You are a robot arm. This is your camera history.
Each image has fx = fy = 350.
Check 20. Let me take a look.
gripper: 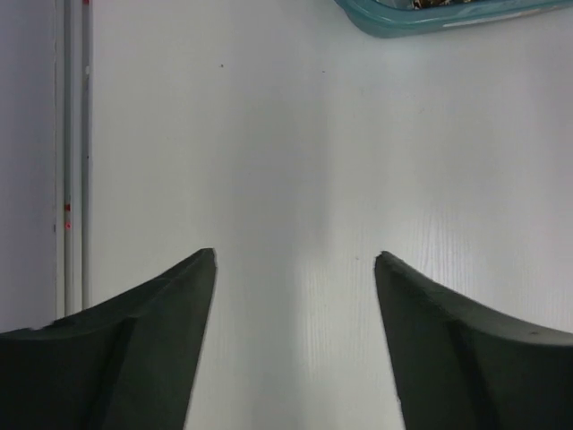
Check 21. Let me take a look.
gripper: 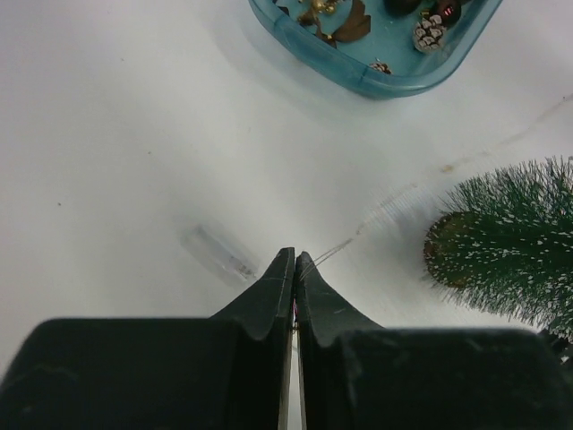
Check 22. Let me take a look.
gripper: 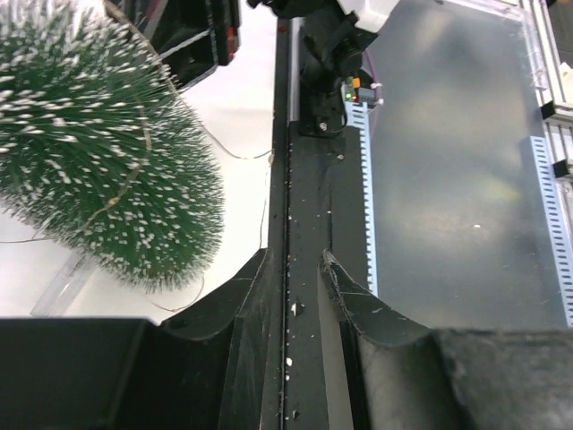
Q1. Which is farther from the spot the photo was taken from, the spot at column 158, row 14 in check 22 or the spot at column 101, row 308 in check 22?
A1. The spot at column 101, row 308 in check 22

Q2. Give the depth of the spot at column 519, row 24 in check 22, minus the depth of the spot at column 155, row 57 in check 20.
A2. 36.6cm

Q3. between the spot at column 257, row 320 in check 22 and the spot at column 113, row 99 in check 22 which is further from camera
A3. The spot at column 113, row 99 in check 22

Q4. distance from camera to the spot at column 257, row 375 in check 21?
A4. 5.2cm

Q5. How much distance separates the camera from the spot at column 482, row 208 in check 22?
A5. 58.1cm

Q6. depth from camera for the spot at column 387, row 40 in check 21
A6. 43.6cm

